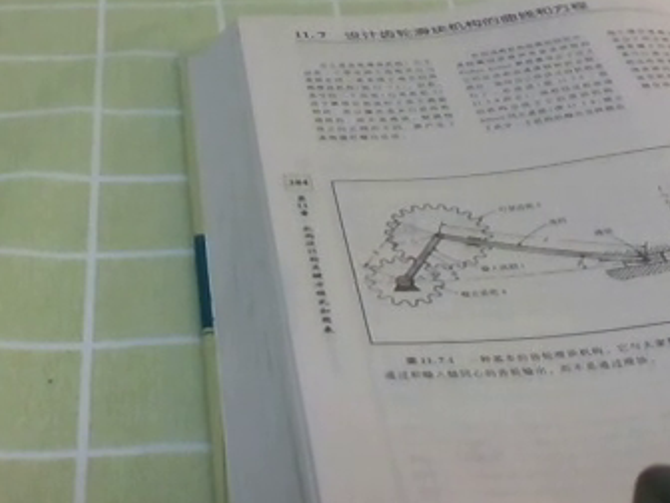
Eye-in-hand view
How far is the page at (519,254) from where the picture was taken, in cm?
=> 35.9
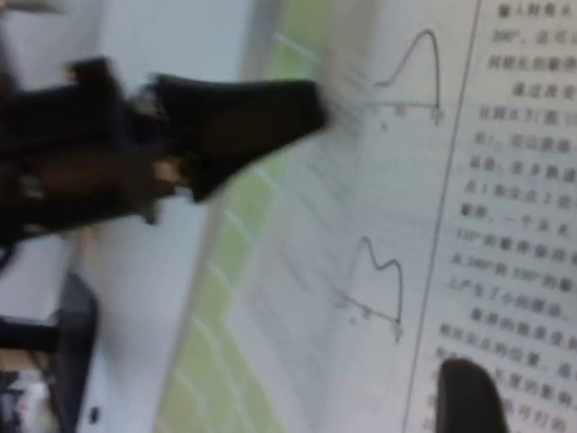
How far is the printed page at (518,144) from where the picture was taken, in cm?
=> 23.9
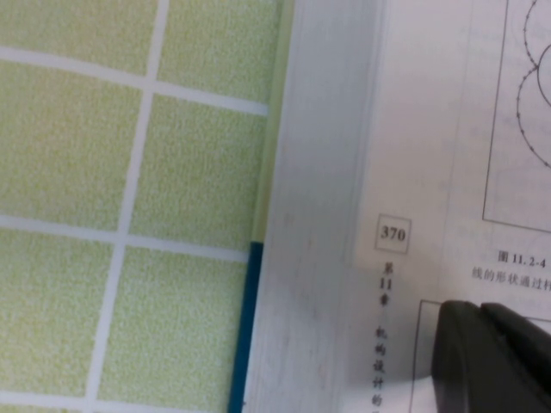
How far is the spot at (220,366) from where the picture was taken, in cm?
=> 13.9
